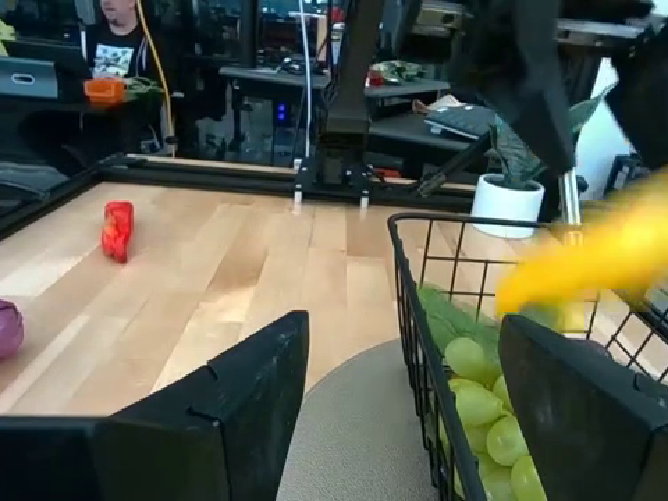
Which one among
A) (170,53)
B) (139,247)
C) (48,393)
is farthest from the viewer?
(170,53)

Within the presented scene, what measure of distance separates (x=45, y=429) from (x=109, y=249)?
598 mm

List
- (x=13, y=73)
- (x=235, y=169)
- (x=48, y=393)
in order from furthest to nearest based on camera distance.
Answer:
(x=13, y=73)
(x=235, y=169)
(x=48, y=393)

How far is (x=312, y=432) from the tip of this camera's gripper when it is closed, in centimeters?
26.2

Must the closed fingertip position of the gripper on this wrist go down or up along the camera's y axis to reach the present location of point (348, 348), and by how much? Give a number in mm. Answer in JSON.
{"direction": "down", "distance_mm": 77}

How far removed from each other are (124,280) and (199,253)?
0.11 meters

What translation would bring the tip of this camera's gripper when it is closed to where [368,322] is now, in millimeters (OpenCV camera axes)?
(20, 58, 384)

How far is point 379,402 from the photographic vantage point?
0.38 metres

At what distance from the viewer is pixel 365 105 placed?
0.68 meters

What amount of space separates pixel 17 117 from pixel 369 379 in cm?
292.0

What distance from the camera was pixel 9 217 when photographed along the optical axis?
0.65 m

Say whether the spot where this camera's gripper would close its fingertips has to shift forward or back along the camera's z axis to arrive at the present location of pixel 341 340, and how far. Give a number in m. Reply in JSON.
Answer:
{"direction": "forward", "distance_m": 0.350}

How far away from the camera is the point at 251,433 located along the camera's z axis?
68 mm

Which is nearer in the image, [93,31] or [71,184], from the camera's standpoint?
[71,184]

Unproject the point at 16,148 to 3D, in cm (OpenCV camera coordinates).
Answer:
(-180.9, -58.3, 268.2)

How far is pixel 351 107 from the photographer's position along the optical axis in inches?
26.64

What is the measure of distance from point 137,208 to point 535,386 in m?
0.78

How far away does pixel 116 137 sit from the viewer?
8.176ft

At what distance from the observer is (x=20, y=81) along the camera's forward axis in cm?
227.0

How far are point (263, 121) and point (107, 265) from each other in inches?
90.44

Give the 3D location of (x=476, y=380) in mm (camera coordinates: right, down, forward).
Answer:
(73, 66, 224)

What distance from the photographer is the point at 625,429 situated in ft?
0.20

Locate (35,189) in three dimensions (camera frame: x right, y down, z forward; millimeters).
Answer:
(-457, -93, 720)

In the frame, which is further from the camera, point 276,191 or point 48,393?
point 276,191

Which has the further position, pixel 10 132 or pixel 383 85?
pixel 10 132

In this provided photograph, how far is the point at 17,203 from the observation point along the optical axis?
69.9 centimetres

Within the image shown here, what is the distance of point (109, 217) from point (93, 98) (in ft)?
6.66
